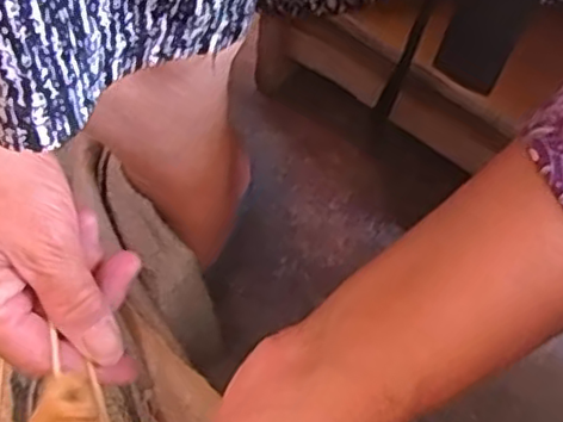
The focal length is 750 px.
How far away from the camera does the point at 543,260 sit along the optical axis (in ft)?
0.850

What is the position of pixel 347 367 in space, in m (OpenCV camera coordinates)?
(0.022, 0.053, 0.256)

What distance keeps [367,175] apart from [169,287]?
21.6cm

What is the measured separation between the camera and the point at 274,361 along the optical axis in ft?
0.891

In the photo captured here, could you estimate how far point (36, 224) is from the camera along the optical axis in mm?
278

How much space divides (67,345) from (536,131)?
19.8 centimetres

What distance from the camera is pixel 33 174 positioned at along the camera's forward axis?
0.281 meters

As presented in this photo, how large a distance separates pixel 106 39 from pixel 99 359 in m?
0.132

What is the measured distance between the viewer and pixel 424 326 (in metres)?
0.258

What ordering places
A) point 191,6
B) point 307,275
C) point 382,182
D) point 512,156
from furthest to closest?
point 382,182 > point 307,275 > point 512,156 > point 191,6

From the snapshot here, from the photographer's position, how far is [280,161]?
0.565 m

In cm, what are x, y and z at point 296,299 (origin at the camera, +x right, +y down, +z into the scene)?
(0.9, 6.0, 50.2)

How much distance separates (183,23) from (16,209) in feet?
0.310

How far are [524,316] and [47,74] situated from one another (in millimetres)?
172

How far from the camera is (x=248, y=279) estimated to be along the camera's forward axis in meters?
0.506

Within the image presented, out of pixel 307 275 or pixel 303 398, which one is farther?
pixel 307 275

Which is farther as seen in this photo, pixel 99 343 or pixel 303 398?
pixel 99 343

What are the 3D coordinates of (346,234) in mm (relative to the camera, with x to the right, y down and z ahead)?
(44, 17, 537)

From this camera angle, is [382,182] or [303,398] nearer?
[303,398]

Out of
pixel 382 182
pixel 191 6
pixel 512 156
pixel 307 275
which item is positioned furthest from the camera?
pixel 382 182

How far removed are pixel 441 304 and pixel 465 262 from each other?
17mm

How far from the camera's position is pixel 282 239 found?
530 mm

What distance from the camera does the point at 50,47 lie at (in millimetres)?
211
